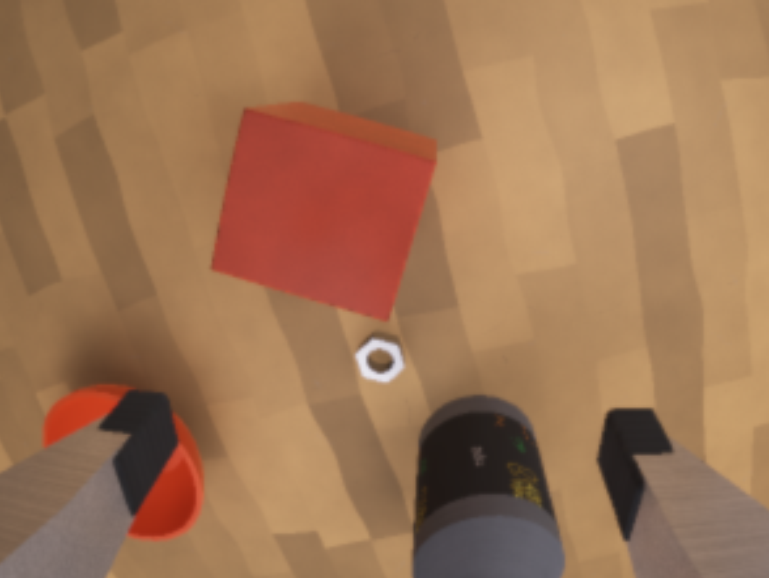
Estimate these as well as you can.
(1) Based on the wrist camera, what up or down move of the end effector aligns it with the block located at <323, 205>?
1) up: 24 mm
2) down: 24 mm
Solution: 1
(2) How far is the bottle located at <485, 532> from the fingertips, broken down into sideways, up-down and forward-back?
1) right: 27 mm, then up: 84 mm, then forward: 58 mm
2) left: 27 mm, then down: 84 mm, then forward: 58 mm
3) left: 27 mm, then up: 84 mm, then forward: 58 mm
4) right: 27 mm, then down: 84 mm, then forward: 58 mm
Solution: 4
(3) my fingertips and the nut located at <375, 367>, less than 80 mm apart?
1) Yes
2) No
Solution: 2
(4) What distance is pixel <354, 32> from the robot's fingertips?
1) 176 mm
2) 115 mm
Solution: 1
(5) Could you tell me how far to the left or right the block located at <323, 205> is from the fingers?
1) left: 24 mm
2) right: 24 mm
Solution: 1
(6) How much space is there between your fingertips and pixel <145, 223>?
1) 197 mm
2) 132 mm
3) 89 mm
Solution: 1
